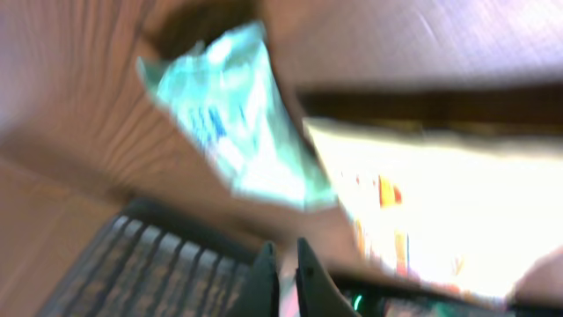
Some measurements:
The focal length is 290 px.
the pale green packet ahead of fingertips along the approach axis (cm) = 5
the pale green packet offset from gripper (L/R) (cm) = 3 left
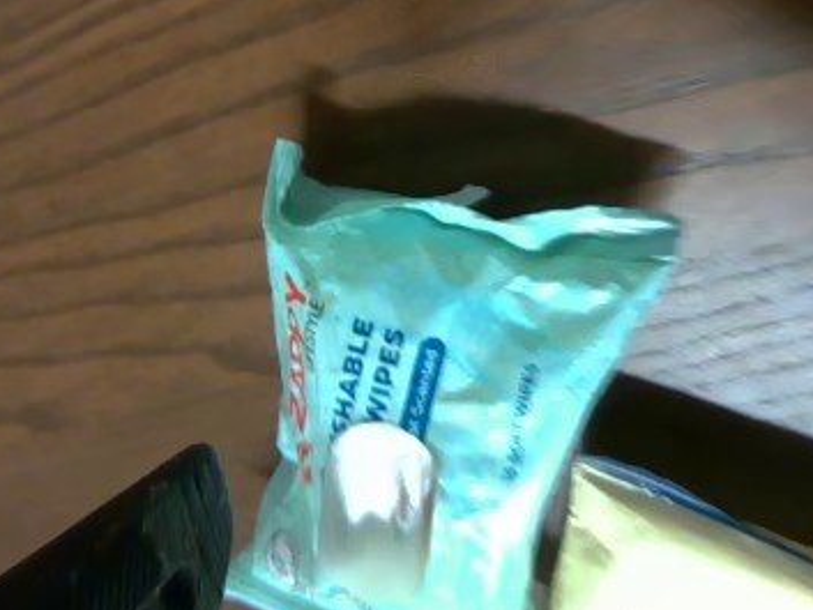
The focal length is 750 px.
the pale green packet ahead of fingertips along the approach axis (cm) = 4
the pale green packet offset from gripper (L/R) (cm) = 1 left
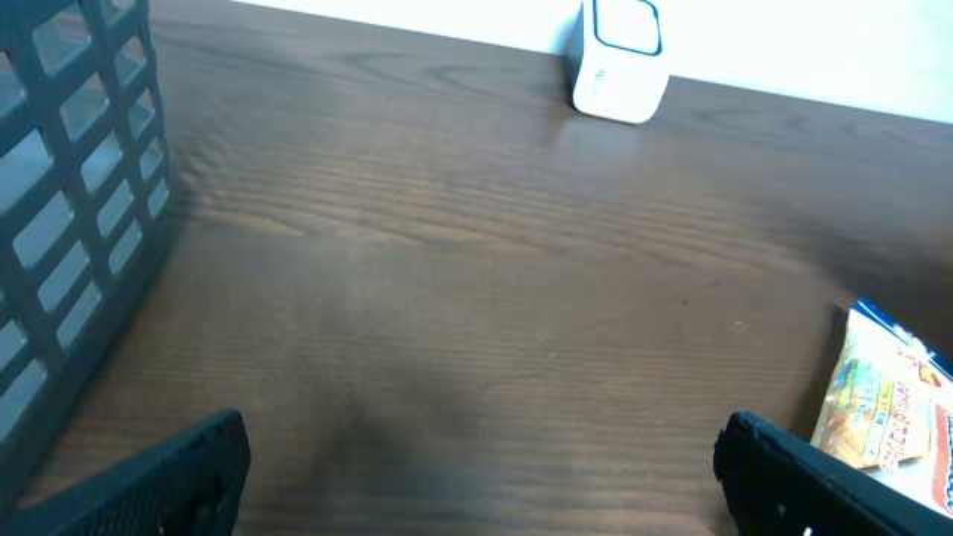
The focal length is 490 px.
the packet ahead of fingertips along the approach axis (cm) = 12
the packet offset from gripper (L/R) (cm) = 21 right
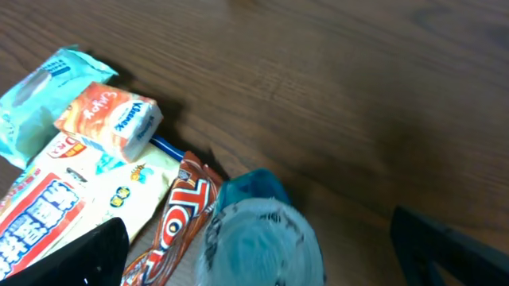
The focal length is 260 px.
the teal packet ahead of fingertips along the approach axis (cm) = 15
the teal packet offset from gripper (L/R) (cm) = 20 left
